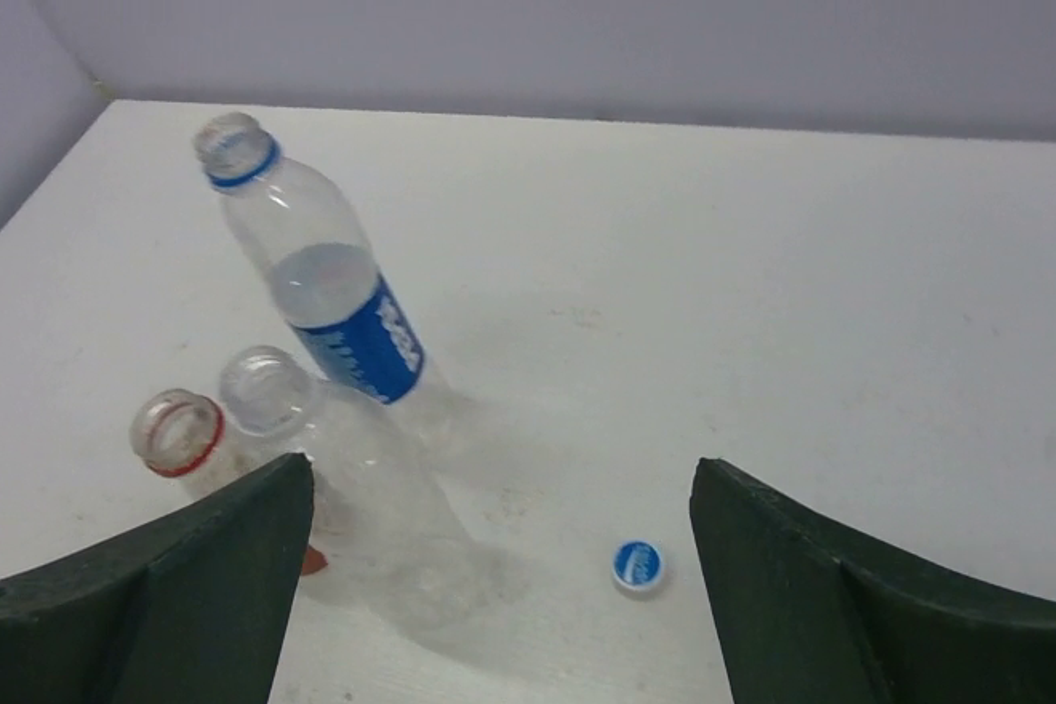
In photo terms, if a rope tied to the cap located at (234, 144) is pulled rightwards, does the cap located at (234, 144) move toward the centre or away from the centre? toward the centre
Would the cap located at (234, 144) sit on the right once the photo is rotated through 180 degrees? yes
